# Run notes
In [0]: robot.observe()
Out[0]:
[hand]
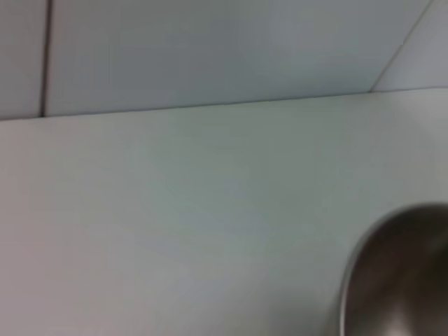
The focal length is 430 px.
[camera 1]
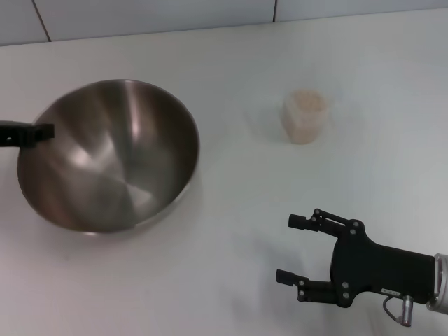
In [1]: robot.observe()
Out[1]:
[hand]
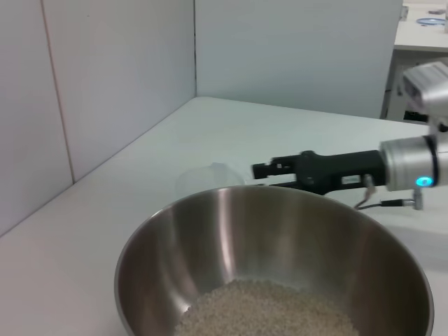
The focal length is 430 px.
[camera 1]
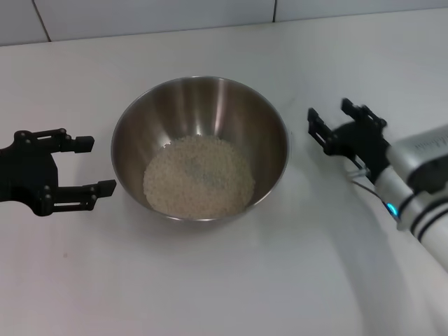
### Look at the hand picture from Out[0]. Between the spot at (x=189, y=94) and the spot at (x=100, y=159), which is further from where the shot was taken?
The spot at (x=189, y=94) is the more distant one.

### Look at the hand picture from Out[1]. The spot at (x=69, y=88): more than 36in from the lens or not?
no

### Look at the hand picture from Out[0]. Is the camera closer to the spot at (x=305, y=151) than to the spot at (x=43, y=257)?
no

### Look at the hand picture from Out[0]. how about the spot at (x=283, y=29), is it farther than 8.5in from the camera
yes

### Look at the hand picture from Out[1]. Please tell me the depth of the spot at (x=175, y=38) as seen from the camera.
Roughly 30.6in from the viewpoint.

